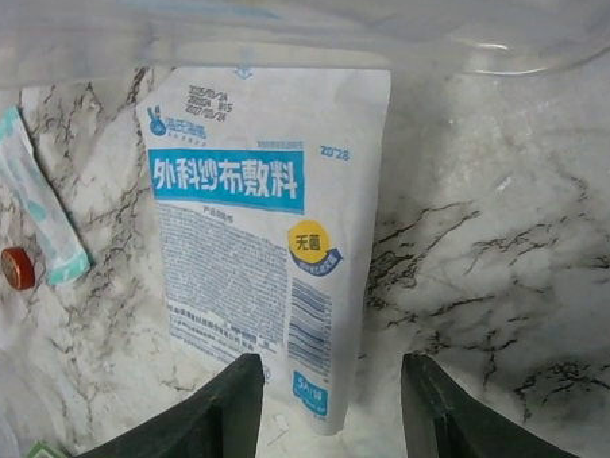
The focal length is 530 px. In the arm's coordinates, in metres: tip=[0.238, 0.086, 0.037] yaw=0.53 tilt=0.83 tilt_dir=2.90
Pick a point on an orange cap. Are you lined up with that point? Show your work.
Orange cap: at (16, 262)
Going straight down, the gripper lands at: (350, 353)
Gap right in the image ≈ -0.239 m
Gap up in the image ≈ -0.013 m, ignoring height (the point only appears above the landing spot because of the viewpoint)
Image right, in the arm's axes = (cos(yaw), sin(yaw)) = (cos(0.53), sin(0.53)) = (0.863, 0.506)
Image up, in the arm's axes = (-sin(yaw), cos(yaw)) = (-0.506, 0.863)
Move = gap right · image right + gap up · image up = -0.239 · (0.863, 0.506) + (-0.013) · (-0.506, 0.863) = (-0.200, -0.132) m
Target = tip + move = (0.238, 0.086) + (-0.200, -0.132) = (0.038, -0.046) m
Distance to move = √((-0.200)² + (-0.132)²) = 0.240 m
Lined up (within 0.02 m)? 0.240 ≥ 0.02, so no
